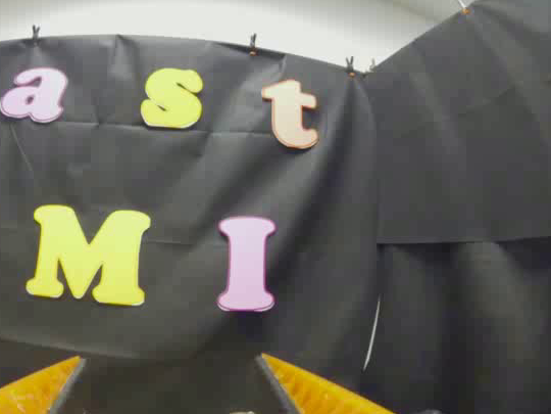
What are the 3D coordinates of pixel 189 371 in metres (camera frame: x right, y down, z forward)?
(-0.212, 0.523, 0.799)

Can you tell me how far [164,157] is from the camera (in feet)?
3.07

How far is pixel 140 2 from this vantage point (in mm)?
1166

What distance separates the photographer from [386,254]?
3.093ft

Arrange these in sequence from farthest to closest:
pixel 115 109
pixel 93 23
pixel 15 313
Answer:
pixel 93 23 > pixel 115 109 > pixel 15 313

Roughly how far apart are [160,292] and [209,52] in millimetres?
973

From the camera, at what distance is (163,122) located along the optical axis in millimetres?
969

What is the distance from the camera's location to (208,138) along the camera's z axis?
99.6cm

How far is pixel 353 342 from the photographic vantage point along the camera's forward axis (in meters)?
0.90

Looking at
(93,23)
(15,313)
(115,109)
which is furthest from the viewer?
(93,23)

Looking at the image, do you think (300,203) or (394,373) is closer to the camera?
(394,373)

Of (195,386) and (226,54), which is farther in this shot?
(226,54)

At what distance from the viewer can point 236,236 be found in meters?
0.91

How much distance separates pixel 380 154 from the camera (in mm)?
1069

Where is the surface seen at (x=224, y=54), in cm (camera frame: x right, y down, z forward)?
(-14.3, -65.4, 112.4)

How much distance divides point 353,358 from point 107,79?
4.241 feet

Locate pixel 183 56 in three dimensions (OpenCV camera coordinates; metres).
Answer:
(-0.288, -0.630, 1.063)

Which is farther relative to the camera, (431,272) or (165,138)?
(165,138)

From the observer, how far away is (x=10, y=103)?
31.54 inches

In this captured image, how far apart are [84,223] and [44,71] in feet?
2.22

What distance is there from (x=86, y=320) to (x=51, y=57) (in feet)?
3.52

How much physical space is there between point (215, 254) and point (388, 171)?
616 millimetres

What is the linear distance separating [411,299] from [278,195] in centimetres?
50.4
